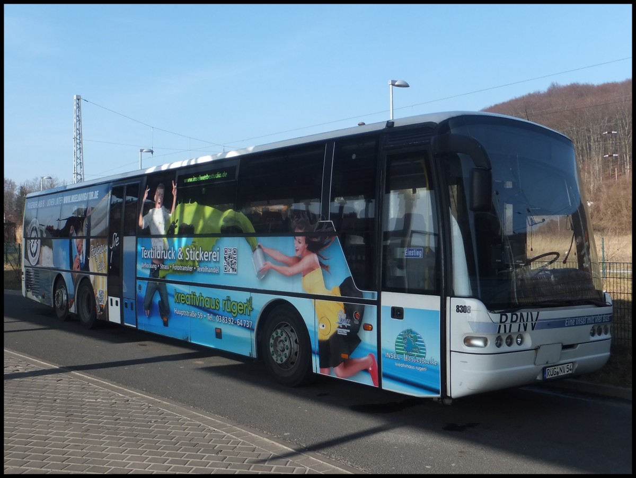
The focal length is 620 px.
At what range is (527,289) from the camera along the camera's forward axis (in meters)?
6.49

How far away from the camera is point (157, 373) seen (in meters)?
9.52

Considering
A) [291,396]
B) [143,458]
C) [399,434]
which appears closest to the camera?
[143,458]

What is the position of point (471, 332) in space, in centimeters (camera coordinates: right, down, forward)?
(152, 92, 611)

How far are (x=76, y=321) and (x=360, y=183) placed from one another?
11.4 metres

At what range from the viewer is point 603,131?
51.9 meters

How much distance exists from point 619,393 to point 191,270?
6.73 meters

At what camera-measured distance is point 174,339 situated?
1288 centimetres

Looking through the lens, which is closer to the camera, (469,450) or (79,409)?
(469,450)

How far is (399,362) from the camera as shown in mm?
6758

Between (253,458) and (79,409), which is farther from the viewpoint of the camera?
(79,409)

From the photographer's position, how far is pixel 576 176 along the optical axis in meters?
7.54

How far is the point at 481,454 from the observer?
5723mm

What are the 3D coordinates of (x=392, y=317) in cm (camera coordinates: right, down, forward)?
(83, 87, 687)

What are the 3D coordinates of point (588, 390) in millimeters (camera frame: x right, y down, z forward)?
(3577, 2011, 8203)

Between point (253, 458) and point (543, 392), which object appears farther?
point (543, 392)

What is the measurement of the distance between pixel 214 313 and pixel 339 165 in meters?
3.57

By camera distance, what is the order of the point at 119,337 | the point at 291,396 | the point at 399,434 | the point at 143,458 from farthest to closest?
the point at 119,337
the point at 291,396
the point at 399,434
the point at 143,458

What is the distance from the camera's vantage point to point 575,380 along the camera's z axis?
332 inches

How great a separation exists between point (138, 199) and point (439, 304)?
25.9ft

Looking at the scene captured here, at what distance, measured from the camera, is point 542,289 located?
21.8 ft

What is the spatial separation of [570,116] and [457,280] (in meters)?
46.5

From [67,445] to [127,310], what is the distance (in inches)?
284
